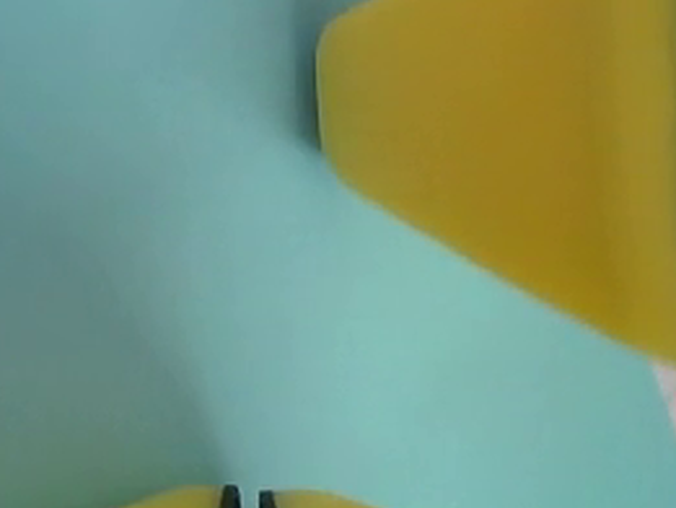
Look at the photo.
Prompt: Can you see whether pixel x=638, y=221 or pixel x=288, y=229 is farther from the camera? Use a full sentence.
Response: Of pixel x=638, y=221 and pixel x=288, y=229, the one sitting further away is pixel x=288, y=229.

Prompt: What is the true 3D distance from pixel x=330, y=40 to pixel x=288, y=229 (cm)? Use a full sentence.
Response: Measured point to point, pixel x=330, y=40 and pixel x=288, y=229 are 1.8 centimeters apart.

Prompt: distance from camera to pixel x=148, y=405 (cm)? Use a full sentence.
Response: From the look of it, pixel x=148, y=405 is 8.9 centimeters from the camera.

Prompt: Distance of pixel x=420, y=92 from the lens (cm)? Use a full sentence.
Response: In camera coordinates, pixel x=420, y=92 has a depth of 8.3 centimeters.

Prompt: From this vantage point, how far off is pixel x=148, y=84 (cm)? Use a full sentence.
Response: Looking through the camera, pixel x=148, y=84 is about 8.4 centimeters away.

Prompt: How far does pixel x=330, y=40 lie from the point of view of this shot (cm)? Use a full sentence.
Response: From where the picture was taken, pixel x=330, y=40 is about 9.1 centimeters away.

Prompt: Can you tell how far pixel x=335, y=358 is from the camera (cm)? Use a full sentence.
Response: In this image, the depth of pixel x=335, y=358 is roughly 10.2 centimeters.

